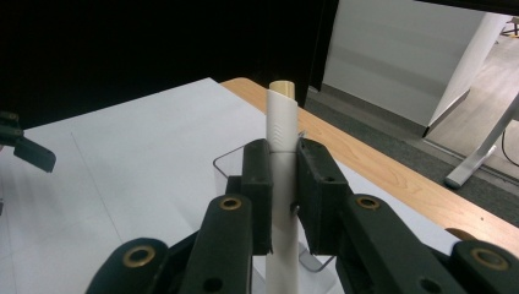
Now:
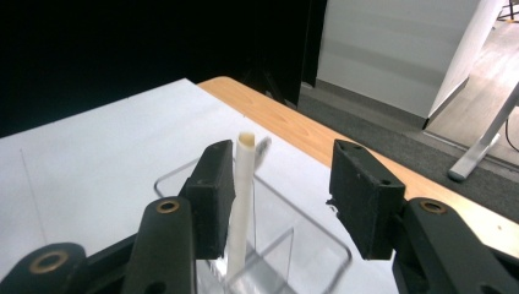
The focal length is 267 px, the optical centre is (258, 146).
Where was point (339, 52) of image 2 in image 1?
[346, 58]
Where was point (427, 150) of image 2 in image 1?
[426, 157]
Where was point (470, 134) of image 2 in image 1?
[468, 144]
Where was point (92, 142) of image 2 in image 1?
[132, 131]
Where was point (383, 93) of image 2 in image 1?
[387, 101]
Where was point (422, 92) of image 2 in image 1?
[424, 101]
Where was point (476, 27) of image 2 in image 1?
[479, 42]
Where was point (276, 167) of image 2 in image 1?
hidden
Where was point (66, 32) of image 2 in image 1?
[97, 28]
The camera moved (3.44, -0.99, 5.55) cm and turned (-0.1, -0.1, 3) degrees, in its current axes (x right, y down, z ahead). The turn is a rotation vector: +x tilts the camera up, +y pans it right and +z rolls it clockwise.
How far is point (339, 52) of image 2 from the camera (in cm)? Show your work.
Match in image 1: (346, 58)
Lens distortion: small
Corrected for the turn = (346, 58) rotated by (0.1, 0.1, -3) degrees = (342, 53)
Shift in x = 342 - 339 = 3 px, too small to triangulate
Estimated depth ~ 163.4 cm
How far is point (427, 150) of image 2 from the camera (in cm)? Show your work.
Match in image 1: (426, 157)
Lens distortion: small
Corrected for the turn = (426, 157) rotated by (0.1, 0.1, -3) degrees = (427, 148)
Shift in y = 148 - 150 = -2 px, too small to triangulate
Estimated depth ~ 134.8 cm
